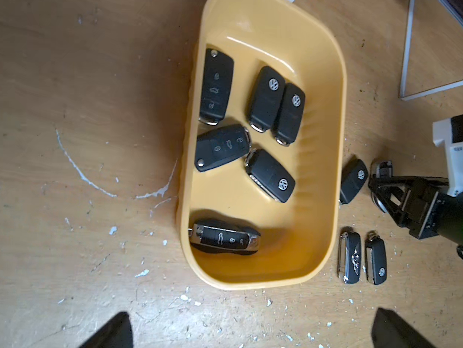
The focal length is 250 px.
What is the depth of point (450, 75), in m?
0.545
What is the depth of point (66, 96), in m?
0.207
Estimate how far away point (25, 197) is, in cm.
19.4
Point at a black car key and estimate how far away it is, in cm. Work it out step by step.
Position in the image: (267, 172)
Edge pixels: (248, 155), (290, 194)
Apparent size = sqrt((290 - 248)^2 + (194 - 155)^2) = 57 px
True size ≈ 6.8 cm
Distance = focal length * true size / apparent size = 250 * 6.8 / 57 = 29.8 cm
